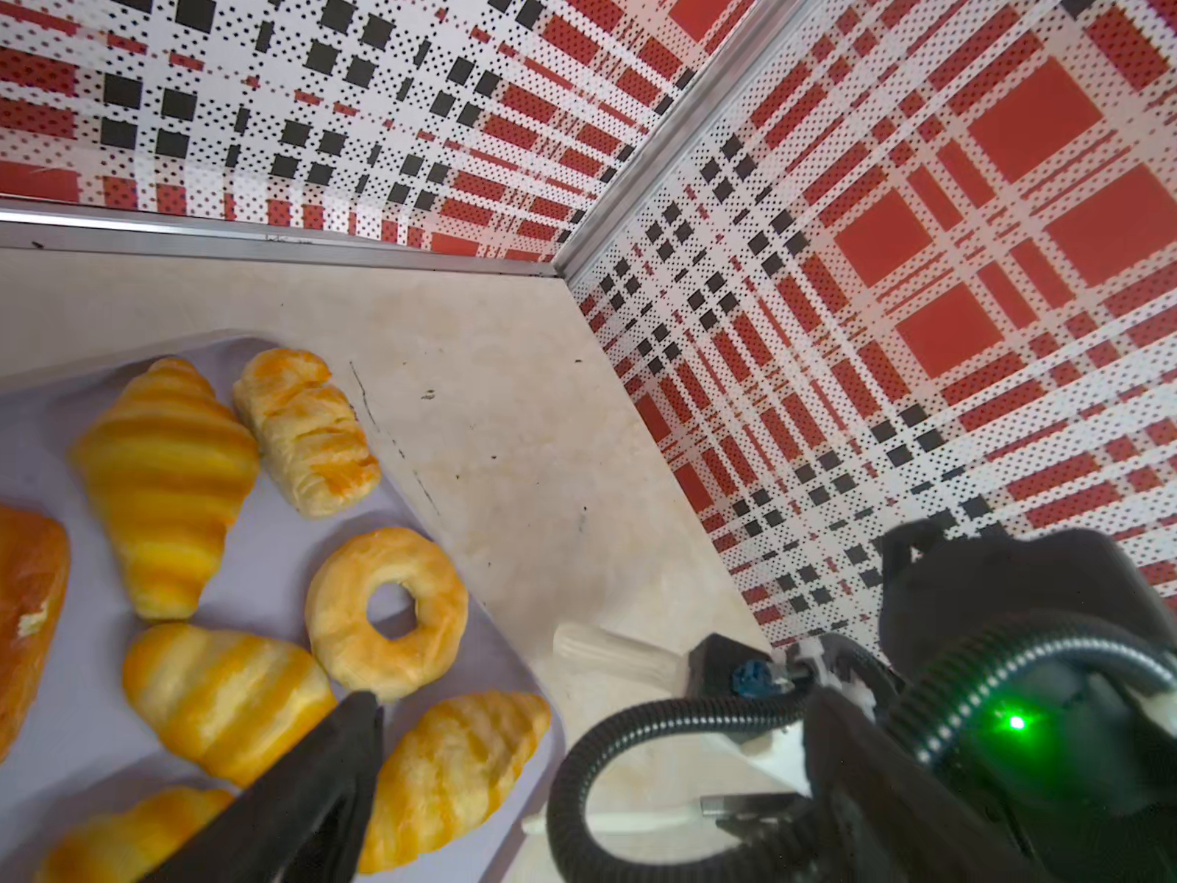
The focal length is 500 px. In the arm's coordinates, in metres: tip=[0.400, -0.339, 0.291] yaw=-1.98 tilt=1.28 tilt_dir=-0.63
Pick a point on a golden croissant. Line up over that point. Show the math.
Golden croissant: at (168, 455)
Going straight down, the gripper lands at: (272, 855)
Gap right in the picture ~ -0.122 m
Gap up in the picture ~ 0.148 m
Picture right, in the arm's axes = (cos(yaw), sin(yaw)) = (cos(-1.98), sin(-1.98)) = (-0.398, -0.917)
Picture up, in the arm's axes = (-sin(yaw), cos(yaw)) = (0.917, -0.398)
Move = gap right * picture right + gap up * picture up = -0.122 * (-0.398, -0.917) + 0.148 * (0.917, -0.398) = (0.184, 0.053) m
Target = tip + move = (0.400, -0.339) + (0.184, 0.053) = (0.584, -0.286) m
Length of the move = sqrt(0.184**2 + 0.053**2) = 0.191 m
Already lined up (within 0.02 m)? 0.191 >= 0.02, so no
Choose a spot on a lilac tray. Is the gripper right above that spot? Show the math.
Lilac tray: at (90, 761)
Going straight down, the gripper lands at: (272, 855)
Gap right in the picture ~ -0.089 m
Gap up in the picture ~ 0.028 m
Picture right, in the arm's axes = (cos(yaw), sin(yaw)) = (cos(-1.98), sin(-1.98)) = (-0.398, -0.917)
Picture up, in the arm's axes = (-sin(yaw), cos(yaw)) = (0.917, -0.398)
Move = gap right * picture right + gap up * picture up = -0.089 * (-0.398, -0.917) + 0.028 * (0.917, -0.398) = (0.061, 0.070) m
Target = tip + move = (0.400, -0.339) + (0.061, 0.070) = (0.461, -0.269) m
Length of the move = sqrt(0.061**2 + 0.070**2) = 0.093 m
Lined up (within 0.02 m)? 0.093 >= 0.02, so no
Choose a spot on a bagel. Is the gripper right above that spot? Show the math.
Bagel: at (374, 664)
Going straight down, the gripper lands at: (272, 855)
Gap right in the picture ~ 0.018 m
Gap up in the picture ~ 0.084 m
Picture right, in the arm's axes = (cos(yaw), sin(yaw)) = (cos(-1.98), sin(-1.98)) = (-0.398, -0.917)
Picture up, in the arm's axes = (-sin(yaw), cos(yaw)) = (0.917, -0.398)
Move = gap right * picture right + gap up * picture up = 0.018 * (-0.398, -0.917) + 0.084 * (0.917, -0.398) = (0.070, -0.050) m
Target = tip + move = (0.400, -0.339) + (0.070, -0.050) = (0.470, -0.389) m
Length of the move = sqrt(0.070**2 + (-0.050)**2) = 0.086 m
Lined up (within 0.02 m)? 0.086 >= 0.02, so no
